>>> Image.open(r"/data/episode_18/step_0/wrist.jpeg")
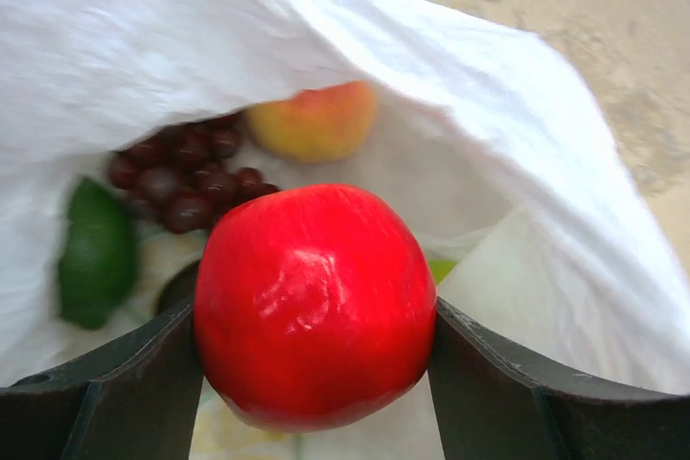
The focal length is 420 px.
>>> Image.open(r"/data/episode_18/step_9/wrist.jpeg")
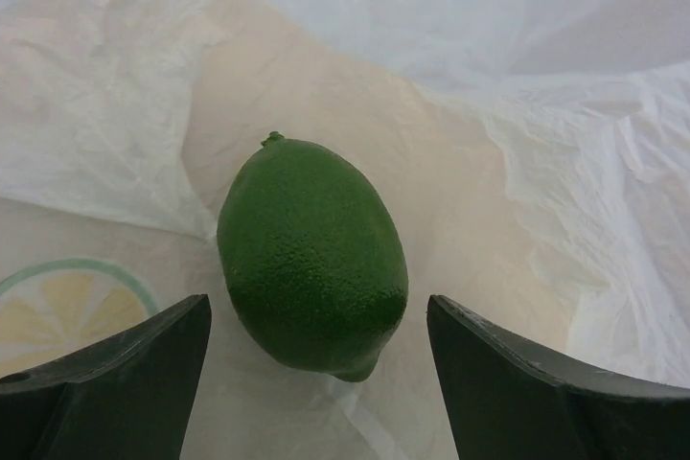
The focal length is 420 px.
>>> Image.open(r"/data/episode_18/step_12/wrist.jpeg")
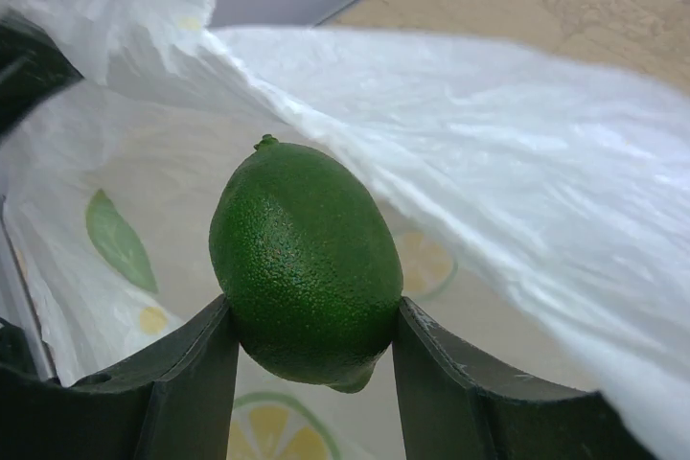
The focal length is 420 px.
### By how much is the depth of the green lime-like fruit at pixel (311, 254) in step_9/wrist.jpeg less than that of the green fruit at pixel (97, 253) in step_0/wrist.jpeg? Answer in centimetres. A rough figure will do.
9 centimeters

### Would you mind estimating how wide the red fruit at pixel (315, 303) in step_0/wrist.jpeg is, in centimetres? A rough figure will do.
7 centimeters

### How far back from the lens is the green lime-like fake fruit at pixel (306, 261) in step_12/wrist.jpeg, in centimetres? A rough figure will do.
12 centimeters

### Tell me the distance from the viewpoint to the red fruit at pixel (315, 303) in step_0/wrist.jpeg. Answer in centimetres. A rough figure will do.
10 centimeters

